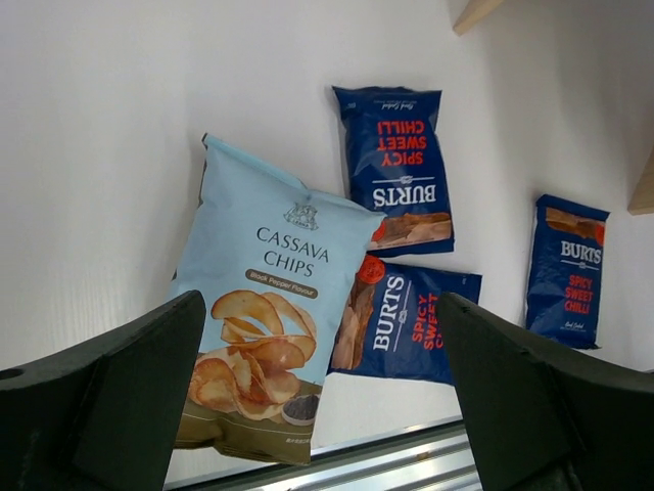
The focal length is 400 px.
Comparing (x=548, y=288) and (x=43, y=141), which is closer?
(x=43, y=141)

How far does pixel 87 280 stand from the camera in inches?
13.62

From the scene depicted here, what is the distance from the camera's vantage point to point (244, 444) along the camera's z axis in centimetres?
33.3

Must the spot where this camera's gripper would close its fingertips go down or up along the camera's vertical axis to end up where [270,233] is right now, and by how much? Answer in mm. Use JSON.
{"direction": "up", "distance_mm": 32}

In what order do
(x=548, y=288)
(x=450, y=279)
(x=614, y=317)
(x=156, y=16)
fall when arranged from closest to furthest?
(x=156, y=16) → (x=450, y=279) → (x=548, y=288) → (x=614, y=317)

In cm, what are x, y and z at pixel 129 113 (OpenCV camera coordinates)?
(-18.4, -12.6, 36.5)

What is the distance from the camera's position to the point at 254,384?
0.319 meters

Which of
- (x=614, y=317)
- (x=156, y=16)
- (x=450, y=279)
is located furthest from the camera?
(x=614, y=317)

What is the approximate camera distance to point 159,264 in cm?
36.7

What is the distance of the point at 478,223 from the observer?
0.499m

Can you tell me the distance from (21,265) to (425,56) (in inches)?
18.74

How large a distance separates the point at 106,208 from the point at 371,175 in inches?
10.09

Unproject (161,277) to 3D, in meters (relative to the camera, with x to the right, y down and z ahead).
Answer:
(-0.154, 0.026, 0.367)

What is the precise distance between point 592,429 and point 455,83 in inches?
19.98

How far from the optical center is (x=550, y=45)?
0.561m

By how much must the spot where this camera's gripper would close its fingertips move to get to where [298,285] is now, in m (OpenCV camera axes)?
(-0.023, 0.011, 0.183)

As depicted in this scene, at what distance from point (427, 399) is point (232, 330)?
10.30 inches

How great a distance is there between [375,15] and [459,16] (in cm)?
12.0

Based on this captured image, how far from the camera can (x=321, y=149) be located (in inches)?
16.89

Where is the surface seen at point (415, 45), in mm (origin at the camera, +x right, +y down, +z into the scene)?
(105, -247, 479)

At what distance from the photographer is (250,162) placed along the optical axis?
0.348 metres

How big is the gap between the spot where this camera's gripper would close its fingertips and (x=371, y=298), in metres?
0.268

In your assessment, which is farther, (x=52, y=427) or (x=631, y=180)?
(x=631, y=180)

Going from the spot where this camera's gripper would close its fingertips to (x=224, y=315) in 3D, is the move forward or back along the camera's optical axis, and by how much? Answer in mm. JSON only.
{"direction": "forward", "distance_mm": 170}

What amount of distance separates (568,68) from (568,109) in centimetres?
6.3

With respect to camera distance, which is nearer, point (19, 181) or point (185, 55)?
point (19, 181)

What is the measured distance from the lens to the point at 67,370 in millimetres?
75
